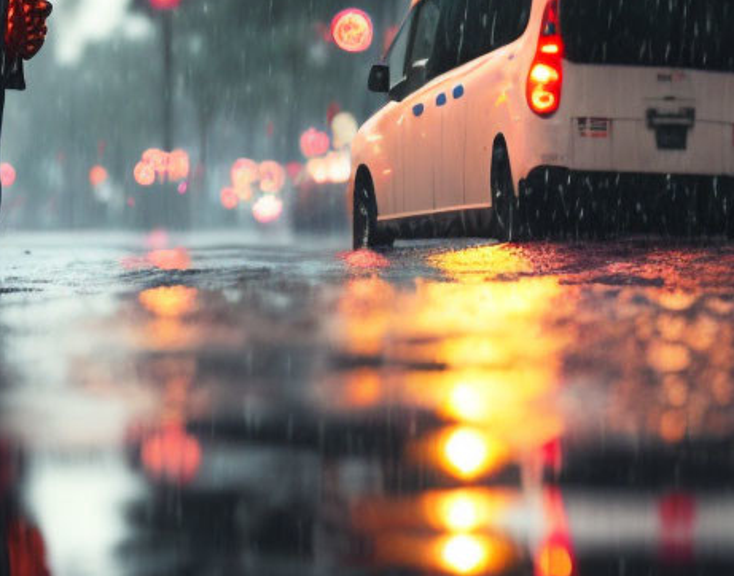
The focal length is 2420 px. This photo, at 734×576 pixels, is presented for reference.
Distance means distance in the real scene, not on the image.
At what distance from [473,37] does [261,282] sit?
541cm

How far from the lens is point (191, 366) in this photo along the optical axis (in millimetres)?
6593

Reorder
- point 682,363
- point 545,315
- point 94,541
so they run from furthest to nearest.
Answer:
point 545,315, point 682,363, point 94,541

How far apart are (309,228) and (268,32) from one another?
9.15m

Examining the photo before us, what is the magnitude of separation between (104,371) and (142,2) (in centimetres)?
2558

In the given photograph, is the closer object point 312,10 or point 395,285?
point 395,285

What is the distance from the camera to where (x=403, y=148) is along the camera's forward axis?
1664cm

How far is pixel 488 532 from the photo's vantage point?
4.11 metres

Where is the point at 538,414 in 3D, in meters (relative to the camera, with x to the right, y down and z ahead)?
(0.39, 0.29, 5.53)

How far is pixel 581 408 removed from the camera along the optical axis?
5.63 metres

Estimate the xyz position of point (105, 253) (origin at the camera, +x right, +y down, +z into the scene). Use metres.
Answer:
(-1.74, -0.23, 16.08)

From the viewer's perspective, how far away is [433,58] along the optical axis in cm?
1628

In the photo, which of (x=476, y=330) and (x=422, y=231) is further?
(x=422, y=231)

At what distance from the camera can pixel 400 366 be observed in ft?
21.6

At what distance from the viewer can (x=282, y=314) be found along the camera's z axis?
8.44m

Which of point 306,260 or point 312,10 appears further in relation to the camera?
point 312,10

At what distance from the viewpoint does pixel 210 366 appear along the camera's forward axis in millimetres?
6588

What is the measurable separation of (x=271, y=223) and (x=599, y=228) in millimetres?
47952

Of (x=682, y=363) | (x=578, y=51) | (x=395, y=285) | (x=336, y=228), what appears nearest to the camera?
(x=682, y=363)

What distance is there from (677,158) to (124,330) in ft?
23.0

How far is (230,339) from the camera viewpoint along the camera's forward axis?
291 inches

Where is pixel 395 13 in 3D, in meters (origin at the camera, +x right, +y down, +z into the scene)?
(0.52, -4.98, 43.86)

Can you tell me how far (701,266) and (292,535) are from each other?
23.3ft
